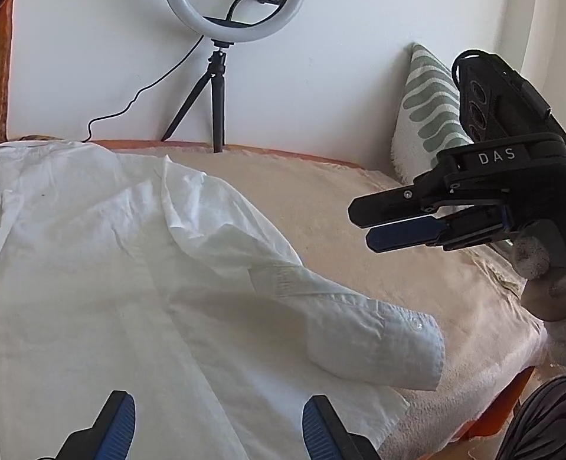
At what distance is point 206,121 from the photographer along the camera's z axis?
2.283 feet

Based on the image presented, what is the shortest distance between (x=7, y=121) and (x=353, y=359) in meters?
0.625

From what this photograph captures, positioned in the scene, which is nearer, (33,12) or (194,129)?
(33,12)

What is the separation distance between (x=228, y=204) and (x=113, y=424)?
314 millimetres

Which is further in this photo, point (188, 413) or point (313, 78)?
point (313, 78)

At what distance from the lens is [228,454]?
0.486ft

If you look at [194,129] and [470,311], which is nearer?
[470,311]

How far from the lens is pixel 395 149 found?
91.3cm

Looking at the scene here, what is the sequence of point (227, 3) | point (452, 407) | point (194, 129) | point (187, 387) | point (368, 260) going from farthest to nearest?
point (194, 129)
point (227, 3)
point (368, 260)
point (452, 407)
point (187, 387)

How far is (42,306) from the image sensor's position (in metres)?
0.191

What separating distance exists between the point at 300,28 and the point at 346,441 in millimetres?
783

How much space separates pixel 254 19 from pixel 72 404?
69.0cm

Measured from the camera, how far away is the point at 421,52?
0.860 meters

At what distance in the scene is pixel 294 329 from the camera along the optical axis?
0.232 metres

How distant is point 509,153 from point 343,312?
0.439 feet

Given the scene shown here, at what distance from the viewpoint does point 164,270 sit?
26.5 centimetres

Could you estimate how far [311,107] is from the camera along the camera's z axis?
0.813 meters

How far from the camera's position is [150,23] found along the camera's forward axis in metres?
0.539

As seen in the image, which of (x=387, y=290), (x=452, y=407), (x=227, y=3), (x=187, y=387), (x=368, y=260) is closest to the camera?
(x=187, y=387)

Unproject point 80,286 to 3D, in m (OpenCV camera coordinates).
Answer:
(-0.139, 0.036, 0.219)

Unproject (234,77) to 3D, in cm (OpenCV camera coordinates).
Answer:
(-8.3, -30.9, 67.8)

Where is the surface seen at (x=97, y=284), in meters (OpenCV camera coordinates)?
(-0.130, 0.035, 0.228)

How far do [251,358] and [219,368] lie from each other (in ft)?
0.077
